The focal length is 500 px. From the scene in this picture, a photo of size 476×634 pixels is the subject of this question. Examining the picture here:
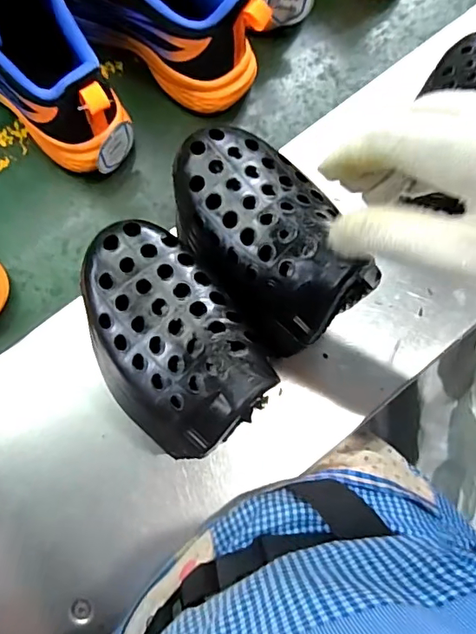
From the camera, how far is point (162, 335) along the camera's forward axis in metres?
0.288

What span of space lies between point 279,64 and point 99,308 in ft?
1.236

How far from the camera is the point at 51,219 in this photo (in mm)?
471

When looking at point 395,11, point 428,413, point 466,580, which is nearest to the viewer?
point 466,580

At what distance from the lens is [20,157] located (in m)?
0.482

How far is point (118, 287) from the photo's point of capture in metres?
0.293

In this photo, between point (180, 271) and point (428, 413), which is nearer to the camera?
point (180, 271)

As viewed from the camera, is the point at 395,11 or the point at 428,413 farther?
the point at 428,413

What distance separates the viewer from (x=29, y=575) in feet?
1.252

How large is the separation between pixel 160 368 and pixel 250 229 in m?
0.096

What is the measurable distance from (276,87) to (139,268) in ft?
1.079

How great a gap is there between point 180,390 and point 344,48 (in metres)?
0.446

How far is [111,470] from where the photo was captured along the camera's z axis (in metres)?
0.407

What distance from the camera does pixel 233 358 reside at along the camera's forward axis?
0.887 ft

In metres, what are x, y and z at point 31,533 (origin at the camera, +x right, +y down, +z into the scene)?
(-0.169, 0.177, 0.391)

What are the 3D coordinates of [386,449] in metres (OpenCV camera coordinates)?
(0.139, 0.126, 0.486)

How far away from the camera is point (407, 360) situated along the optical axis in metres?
0.454

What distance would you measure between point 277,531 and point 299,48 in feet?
1.562

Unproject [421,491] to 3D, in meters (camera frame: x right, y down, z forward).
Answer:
(0.153, 0.147, 0.431)

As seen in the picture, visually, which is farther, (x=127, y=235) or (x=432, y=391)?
(x=432, y=391)

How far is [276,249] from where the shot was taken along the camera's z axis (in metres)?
0.289

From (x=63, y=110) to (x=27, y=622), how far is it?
0.407 m

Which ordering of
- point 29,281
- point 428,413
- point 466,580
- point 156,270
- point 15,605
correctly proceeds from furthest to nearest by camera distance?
1. point 428,413
2. point 29,281
3. point 15,605
4. point 156,270
5. point 466,580
